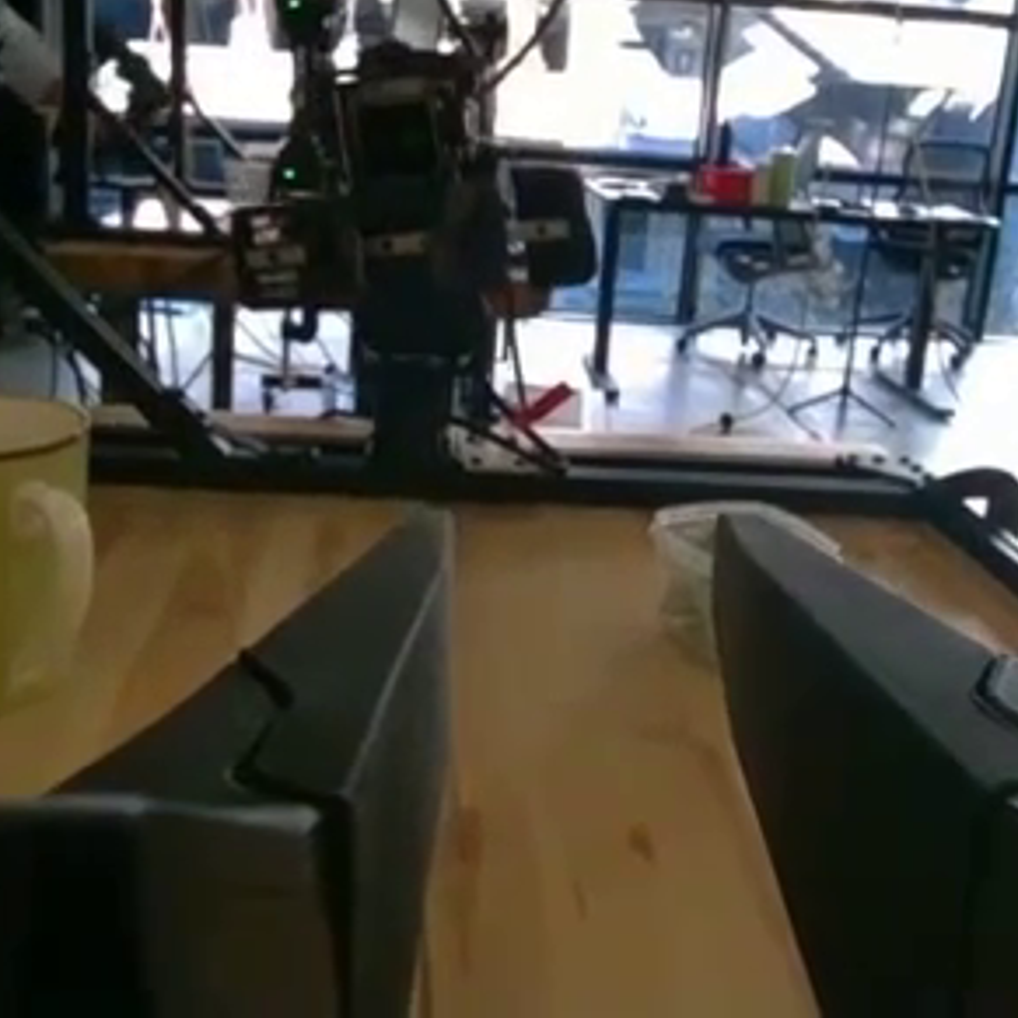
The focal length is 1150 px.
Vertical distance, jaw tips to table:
220 mm
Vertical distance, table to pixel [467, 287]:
166 mm
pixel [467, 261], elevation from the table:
180 mm
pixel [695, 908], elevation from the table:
0 mm
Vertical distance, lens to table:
264 mm
